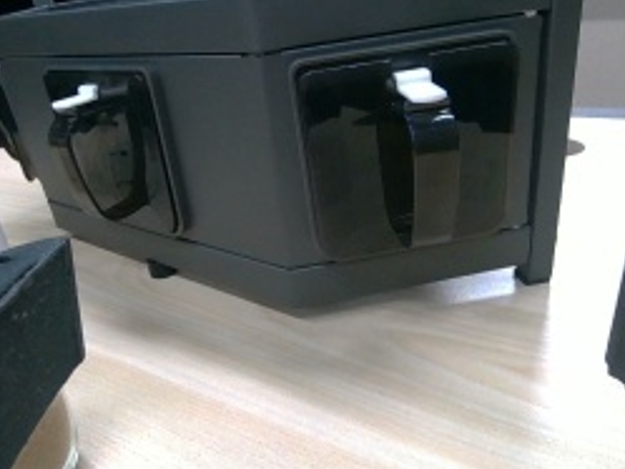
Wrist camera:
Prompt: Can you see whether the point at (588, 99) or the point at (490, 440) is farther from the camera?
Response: point at (588, 99)

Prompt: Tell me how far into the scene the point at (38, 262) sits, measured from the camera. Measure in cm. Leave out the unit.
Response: 7.8

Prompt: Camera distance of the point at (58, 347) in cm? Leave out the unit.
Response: 8.3

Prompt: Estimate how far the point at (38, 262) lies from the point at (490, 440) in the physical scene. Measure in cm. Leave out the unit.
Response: 16.5

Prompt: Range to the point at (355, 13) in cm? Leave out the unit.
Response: 19.7

